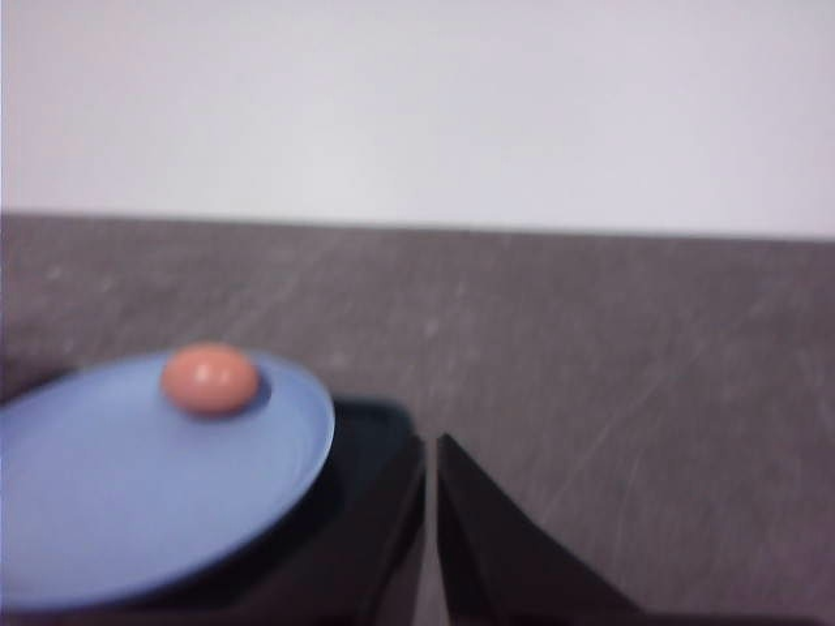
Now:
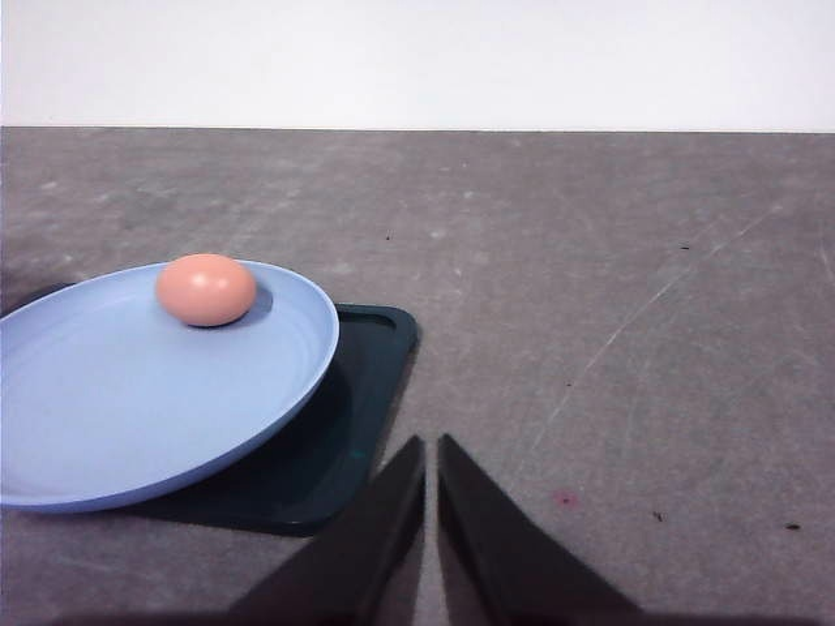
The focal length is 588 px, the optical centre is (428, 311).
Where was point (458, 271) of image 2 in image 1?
[452, 366]
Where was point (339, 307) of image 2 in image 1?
[337, 399]
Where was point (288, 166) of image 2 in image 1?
[289, 257]
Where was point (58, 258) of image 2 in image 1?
[60, 343]
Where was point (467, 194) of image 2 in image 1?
[460, 290]
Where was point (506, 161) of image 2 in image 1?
[497, 258]
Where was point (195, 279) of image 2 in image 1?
[199, 372]
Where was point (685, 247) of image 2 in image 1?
[669, 348]
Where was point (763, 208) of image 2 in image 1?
[742, 310]
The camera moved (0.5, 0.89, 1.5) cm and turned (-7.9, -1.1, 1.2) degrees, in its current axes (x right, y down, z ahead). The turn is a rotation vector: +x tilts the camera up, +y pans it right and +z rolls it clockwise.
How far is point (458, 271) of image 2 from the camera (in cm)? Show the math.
In image 1: (452, 366)
Lens distortion: small
Without the rotation = (452, 366) rotated by (7.9, 1.1, -1.2) degrees = (464, 284)
Disparity in y = 284 - 271 = 13 px
Pixels from centre = 284 - 311 = -27 px
Depth = (focal length * move down - pixels from centre * move ahead) / disparity = (588 * 0.89 - (-27) * 1.5) / 13 = (523.32 - (-40.5)) / 13 = 563.82 / 13 = 43.4 cm
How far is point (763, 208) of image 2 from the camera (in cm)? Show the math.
In image 1: (742, 310)
Lens distortion: small
Without the rotation = (742, 310) rotated by (7.9, 1.1, -1.2) degrees = (759, 221)
Disparity in y = 221 - 208 = 13 px
Pixels from centre = 221 - 311 = -90 px
Depth = (focal length * move down - pixels from centre * move ahead) / disparity = (588 * 0.89 - (-90) * 1.5) / 13 = (523.32 - (-135)) / 13 = 658.32 / 13 = 50.6 cm
